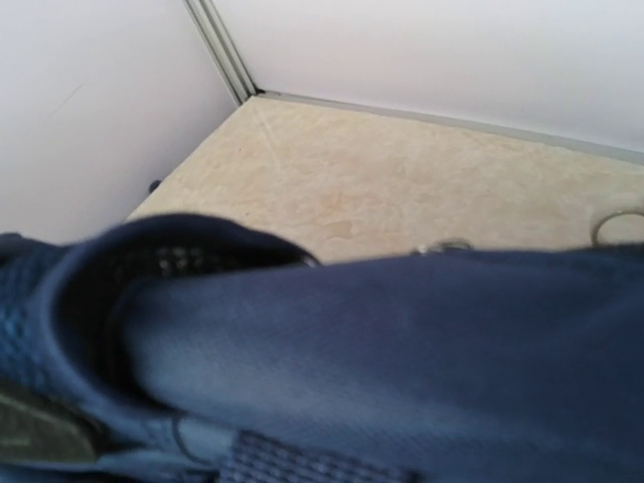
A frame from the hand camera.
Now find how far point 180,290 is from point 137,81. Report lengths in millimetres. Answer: I'd say 738 millimetres.
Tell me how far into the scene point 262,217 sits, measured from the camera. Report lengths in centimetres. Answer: Its depth is about 62.2 centimetres.
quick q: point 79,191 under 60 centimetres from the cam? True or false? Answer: false
